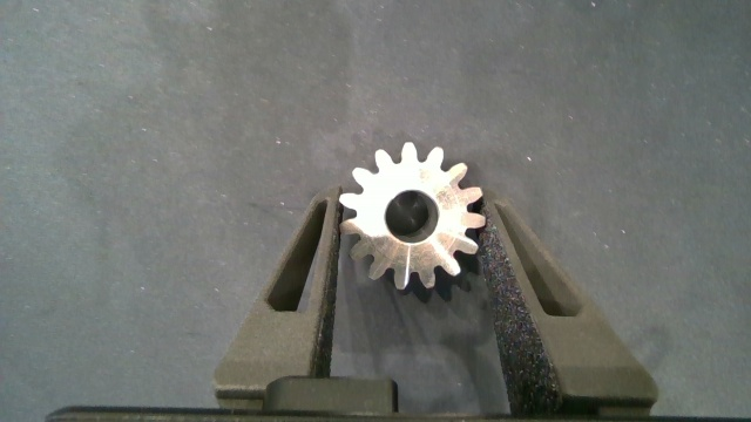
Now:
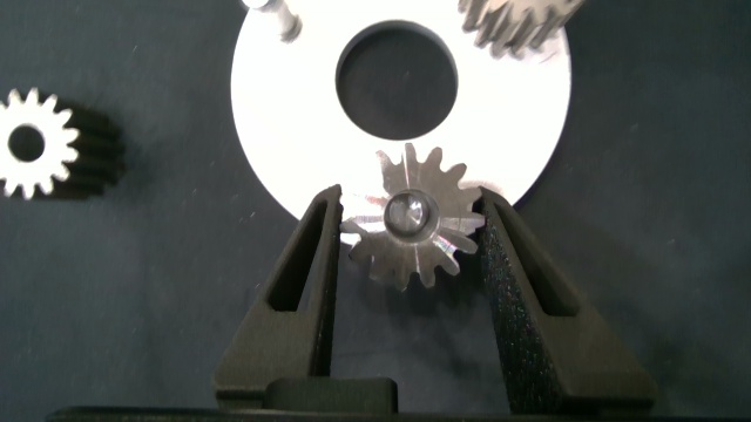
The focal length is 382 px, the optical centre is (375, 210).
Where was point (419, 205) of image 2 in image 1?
moved
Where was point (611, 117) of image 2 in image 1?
out of view
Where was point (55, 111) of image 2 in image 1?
out of view
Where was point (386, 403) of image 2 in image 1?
on the gripper
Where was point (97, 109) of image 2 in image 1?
out of view
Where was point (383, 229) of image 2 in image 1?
moved
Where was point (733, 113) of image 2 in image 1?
out of view
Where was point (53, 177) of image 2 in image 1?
out of view
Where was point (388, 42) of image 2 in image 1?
out of view
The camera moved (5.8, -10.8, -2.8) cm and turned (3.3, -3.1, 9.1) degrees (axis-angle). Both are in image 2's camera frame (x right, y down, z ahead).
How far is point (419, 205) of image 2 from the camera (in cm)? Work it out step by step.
Same point in image 1: it moved, so can't triangulate
Depth by eye ~ 11.4 cm
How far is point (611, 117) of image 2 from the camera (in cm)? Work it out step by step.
Same point in image 1: out of view, so can't triangulate
Depth by eye ~ 15.9 cm
